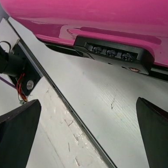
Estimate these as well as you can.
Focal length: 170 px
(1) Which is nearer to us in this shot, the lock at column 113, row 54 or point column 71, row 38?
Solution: lock at column 113, row 54
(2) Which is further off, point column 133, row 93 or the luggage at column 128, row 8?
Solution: point column 133, row 93
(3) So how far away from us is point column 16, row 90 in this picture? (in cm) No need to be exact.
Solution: 55
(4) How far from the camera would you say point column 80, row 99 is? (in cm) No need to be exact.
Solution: 39
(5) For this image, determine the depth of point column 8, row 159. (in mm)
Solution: 97
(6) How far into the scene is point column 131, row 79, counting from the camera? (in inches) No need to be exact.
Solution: 13
